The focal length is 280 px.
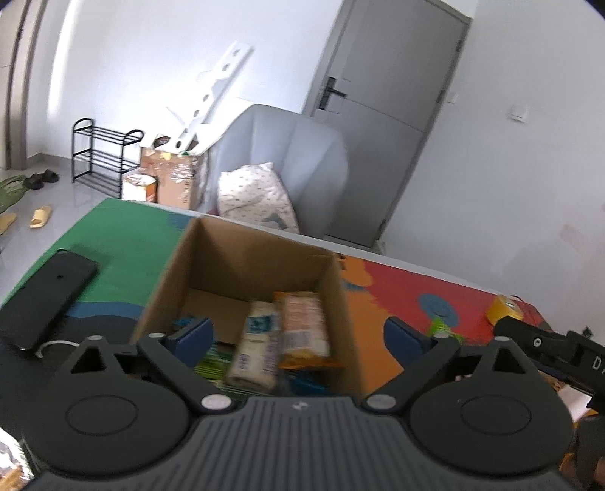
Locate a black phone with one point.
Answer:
[45, 298]

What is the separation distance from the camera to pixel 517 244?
33.29 inches

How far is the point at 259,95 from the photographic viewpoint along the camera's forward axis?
159.3 cm

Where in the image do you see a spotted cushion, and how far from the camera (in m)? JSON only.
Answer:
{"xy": [253, 196], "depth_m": 0.899}

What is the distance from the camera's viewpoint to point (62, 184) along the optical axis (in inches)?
62.23

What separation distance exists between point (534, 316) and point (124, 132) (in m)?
2.498

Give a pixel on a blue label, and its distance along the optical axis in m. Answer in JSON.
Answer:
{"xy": [259, 324], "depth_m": 0.268}

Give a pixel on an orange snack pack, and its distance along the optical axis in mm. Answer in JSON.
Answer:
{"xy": [302, 328], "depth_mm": 232}

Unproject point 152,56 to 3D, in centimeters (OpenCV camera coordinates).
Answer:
(-100.3, -134.5, 137.5)

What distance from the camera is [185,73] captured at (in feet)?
4.823

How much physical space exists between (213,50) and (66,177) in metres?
1.550

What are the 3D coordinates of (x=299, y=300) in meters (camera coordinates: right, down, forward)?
(0.000, 0.045, 0.265)

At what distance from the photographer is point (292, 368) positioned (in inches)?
8.95

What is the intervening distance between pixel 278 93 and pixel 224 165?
101.8 cm

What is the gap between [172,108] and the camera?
159.0cm

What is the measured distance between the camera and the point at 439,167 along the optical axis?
4.973 feet

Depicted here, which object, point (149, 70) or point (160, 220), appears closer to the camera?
point (160, 220)

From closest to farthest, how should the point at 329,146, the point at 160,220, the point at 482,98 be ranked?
1. the point at 160,220
2. the point at 329,146
3. the point at 482,98

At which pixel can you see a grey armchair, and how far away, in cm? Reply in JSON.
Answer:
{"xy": [302, 158], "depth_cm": 98.3}

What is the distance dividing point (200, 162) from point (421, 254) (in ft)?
4.799

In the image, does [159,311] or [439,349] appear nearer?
[439,349]

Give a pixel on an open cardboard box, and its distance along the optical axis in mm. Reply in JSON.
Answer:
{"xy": [340, 302], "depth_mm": 251}

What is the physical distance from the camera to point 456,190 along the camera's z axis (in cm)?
131.9
